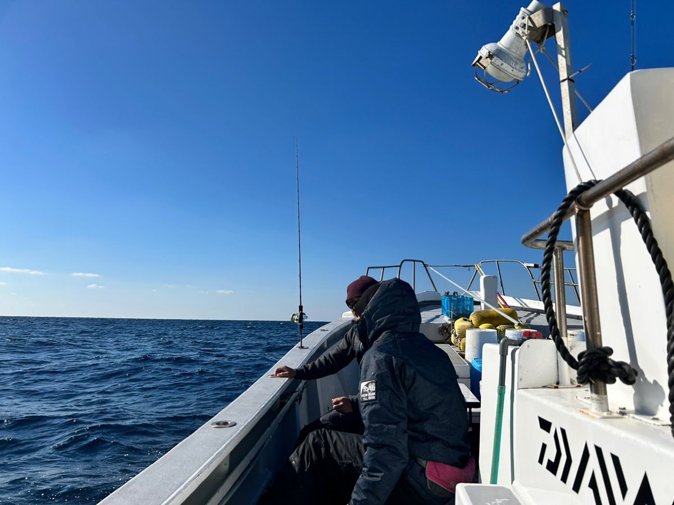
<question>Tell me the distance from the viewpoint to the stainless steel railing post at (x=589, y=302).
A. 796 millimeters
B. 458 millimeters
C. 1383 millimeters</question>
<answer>C</answer>
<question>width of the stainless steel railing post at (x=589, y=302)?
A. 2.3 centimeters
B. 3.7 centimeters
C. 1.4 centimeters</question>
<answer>B</answer>
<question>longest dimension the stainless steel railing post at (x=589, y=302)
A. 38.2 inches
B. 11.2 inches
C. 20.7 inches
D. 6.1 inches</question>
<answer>C</answer>
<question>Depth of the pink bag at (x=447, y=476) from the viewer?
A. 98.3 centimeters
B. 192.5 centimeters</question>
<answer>B</answer>
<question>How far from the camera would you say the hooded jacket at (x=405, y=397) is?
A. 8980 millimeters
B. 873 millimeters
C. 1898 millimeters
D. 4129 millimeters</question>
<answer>C</answer>
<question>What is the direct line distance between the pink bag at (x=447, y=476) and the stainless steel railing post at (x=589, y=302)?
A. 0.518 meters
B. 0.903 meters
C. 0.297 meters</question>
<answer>B</answer>
